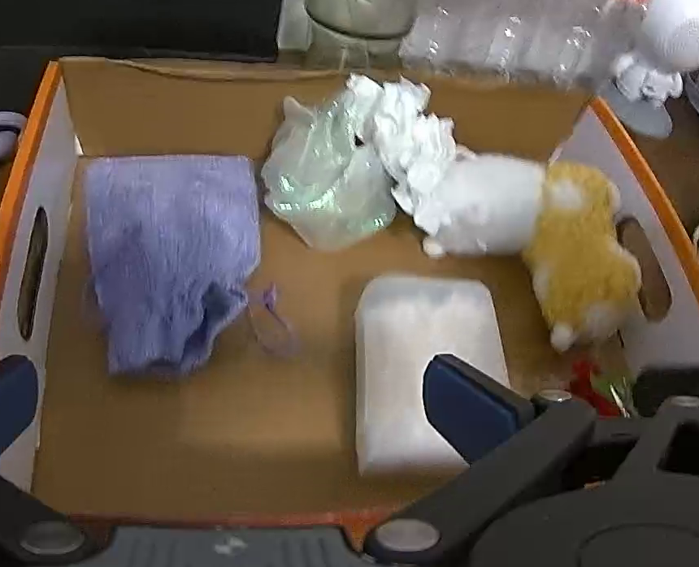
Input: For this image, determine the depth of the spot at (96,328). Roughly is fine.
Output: 27cm.
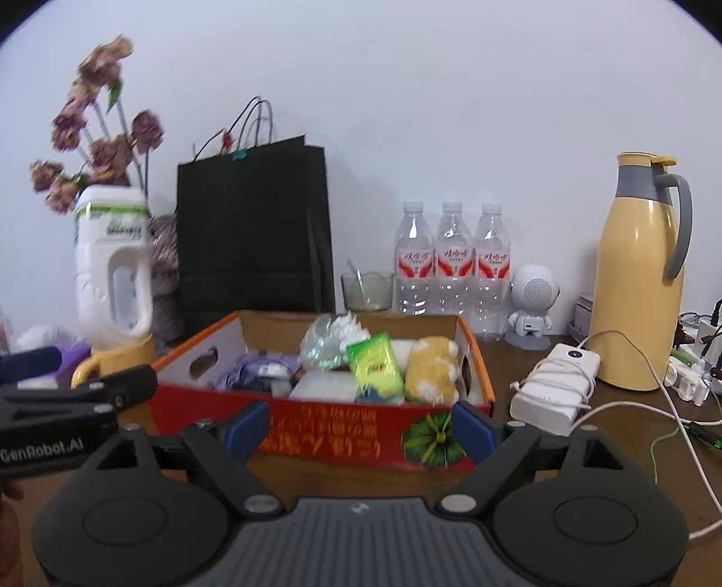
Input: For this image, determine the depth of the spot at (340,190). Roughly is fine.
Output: 54cm.
